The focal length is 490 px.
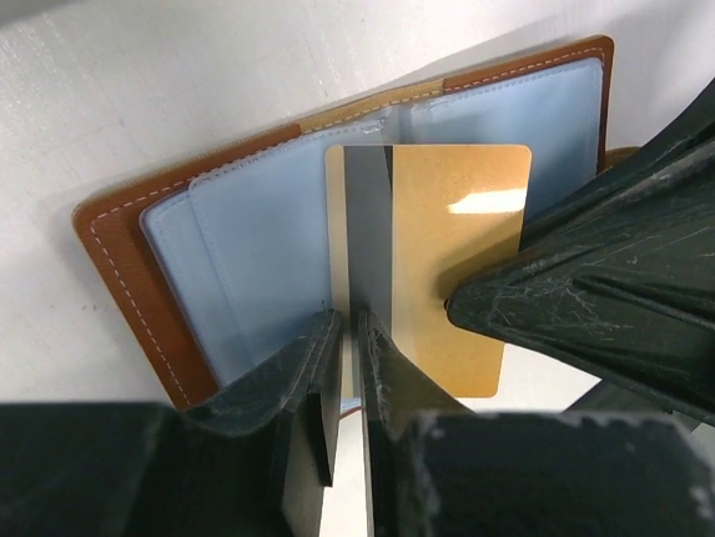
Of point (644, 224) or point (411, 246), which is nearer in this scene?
point (644, 224)

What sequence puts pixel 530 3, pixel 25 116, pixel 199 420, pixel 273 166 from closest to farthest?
1. pixel 199 420
2. pixel 25 116
3. pixel 273 166
4. pixel 530 3

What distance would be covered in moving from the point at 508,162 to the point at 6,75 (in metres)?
0.115

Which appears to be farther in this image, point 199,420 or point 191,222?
point 191,222

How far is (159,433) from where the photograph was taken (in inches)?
1.36

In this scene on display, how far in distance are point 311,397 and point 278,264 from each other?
0.170 ft

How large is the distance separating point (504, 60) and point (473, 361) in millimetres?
95

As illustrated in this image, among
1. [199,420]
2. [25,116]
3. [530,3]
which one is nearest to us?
[199,420]

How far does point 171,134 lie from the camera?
11.3cm

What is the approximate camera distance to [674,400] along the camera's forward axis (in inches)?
4.92

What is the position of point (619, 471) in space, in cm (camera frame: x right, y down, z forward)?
(1.7, 1.3, 3.1)

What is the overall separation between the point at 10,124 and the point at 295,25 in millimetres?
65

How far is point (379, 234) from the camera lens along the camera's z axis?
0.456 ft

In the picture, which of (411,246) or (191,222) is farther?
(411,246)

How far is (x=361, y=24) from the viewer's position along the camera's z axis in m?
0.124

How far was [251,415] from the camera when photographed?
7.0 centimetres

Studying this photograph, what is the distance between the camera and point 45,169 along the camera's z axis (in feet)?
0.341

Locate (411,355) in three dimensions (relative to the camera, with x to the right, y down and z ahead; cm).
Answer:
(1.7, 2.7, 15.5)

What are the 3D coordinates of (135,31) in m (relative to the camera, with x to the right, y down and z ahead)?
(-0.047, -0.050, 0.102)

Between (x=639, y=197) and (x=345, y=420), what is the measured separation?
0.120 m

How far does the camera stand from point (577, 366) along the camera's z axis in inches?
5.26

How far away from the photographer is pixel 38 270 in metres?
0.111

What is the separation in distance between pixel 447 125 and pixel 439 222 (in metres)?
0.029
